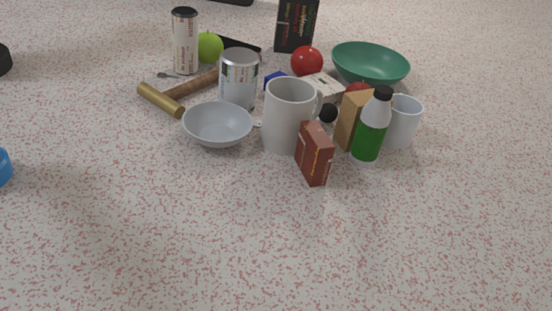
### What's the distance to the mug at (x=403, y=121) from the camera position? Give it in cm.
About 76.1 cm

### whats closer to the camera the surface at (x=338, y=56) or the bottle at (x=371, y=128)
The bottle at (x=371, y=128)

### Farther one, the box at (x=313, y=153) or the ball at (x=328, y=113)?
The ball

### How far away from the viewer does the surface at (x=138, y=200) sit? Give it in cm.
About 62.3 cm

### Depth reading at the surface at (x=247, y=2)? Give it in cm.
About 125.4 cm

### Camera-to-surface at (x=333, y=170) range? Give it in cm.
About 73.0 cm

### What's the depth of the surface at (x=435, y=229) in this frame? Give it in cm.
About 65.0 cm

